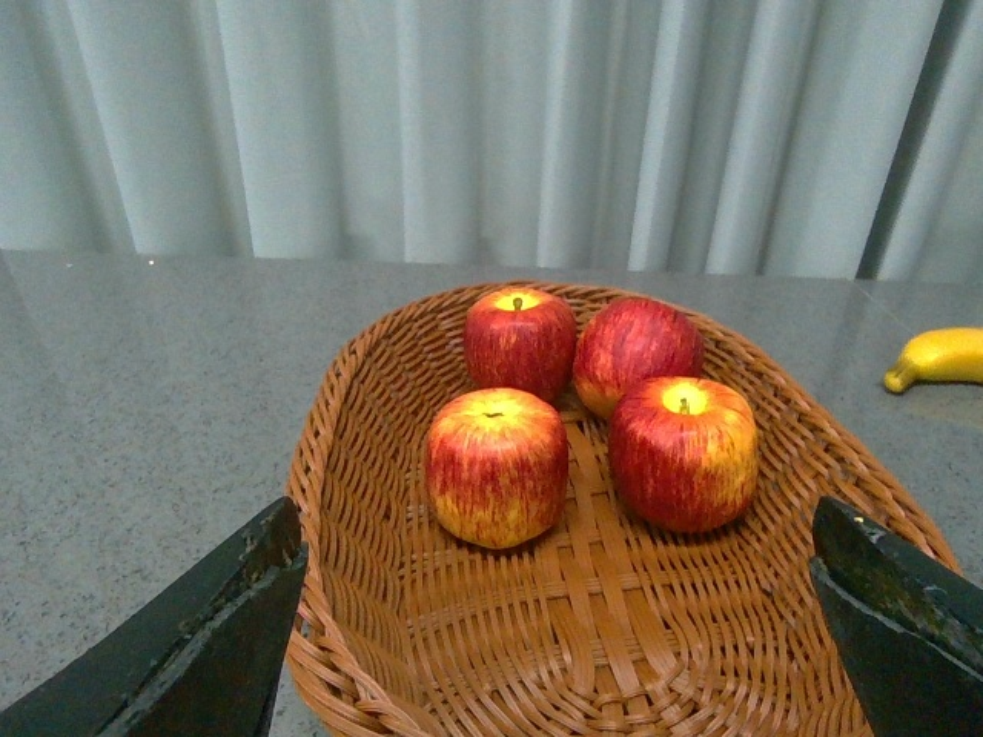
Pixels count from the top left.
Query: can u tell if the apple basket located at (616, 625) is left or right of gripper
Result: Right
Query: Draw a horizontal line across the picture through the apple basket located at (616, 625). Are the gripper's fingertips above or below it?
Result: Above
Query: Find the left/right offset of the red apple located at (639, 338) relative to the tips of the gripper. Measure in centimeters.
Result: Right: 6.9 centimeters
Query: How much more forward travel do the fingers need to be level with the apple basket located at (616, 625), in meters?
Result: ~0.087 meters
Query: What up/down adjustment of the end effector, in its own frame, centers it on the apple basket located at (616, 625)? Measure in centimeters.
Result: Down: 14.1 centimeters
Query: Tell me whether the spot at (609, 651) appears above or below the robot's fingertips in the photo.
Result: Below
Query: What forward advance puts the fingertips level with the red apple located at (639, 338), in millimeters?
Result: ~210 millimeters
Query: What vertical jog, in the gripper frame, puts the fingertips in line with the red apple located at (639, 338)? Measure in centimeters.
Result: Down: 7.3 centimeters
